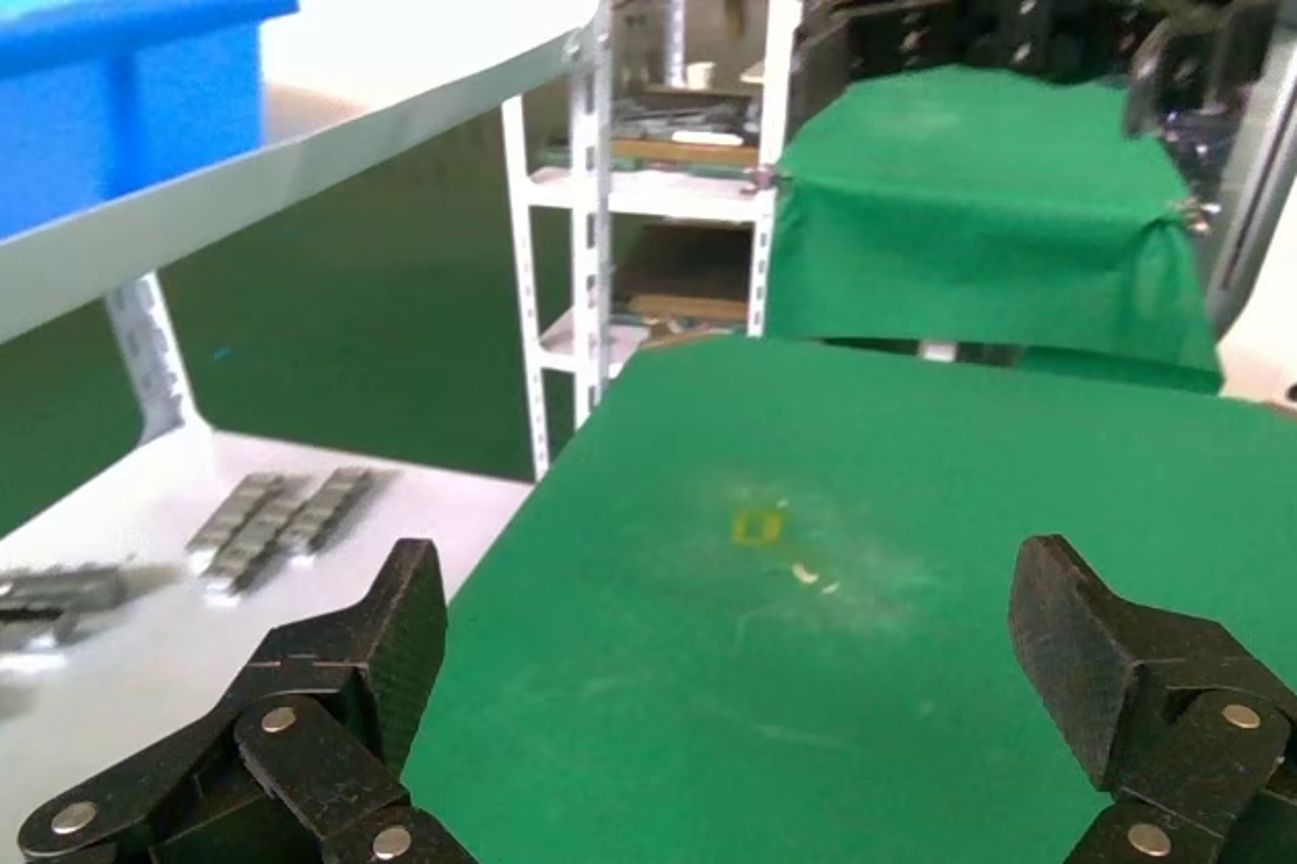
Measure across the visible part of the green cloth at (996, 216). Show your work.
Physical span ≈ 66.9 cm
Edges: (787, 190), (1188, 241)
Span in the image = √((1188 − 787)² + (241 − 190)²) = 404 px
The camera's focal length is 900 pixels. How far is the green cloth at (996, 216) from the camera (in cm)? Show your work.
Depth = focal length × physical span / span in the image = 900 × 66.9 / 404 = 149.0 cm
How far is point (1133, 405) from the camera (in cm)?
82.9
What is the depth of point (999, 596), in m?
0.597
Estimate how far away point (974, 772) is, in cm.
47.8
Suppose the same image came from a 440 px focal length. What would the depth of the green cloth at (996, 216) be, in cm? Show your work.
Depth = focal length × physical span / span in the image = 440 × 66.9 / 404 = 72.9 cm
